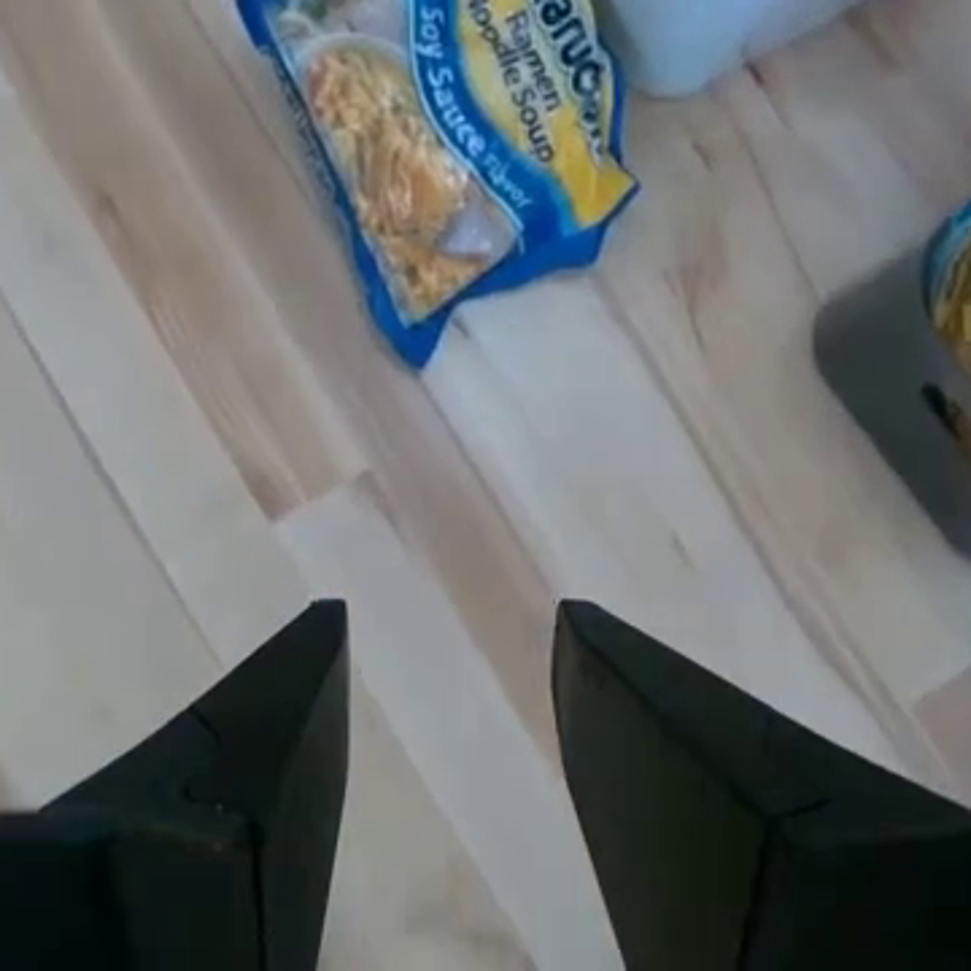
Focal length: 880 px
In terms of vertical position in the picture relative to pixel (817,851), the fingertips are further up.
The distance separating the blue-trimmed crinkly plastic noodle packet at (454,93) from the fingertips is 25.9 cm.
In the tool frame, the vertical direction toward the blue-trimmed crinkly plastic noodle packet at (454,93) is up.
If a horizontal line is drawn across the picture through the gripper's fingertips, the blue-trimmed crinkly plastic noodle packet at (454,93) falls above it.
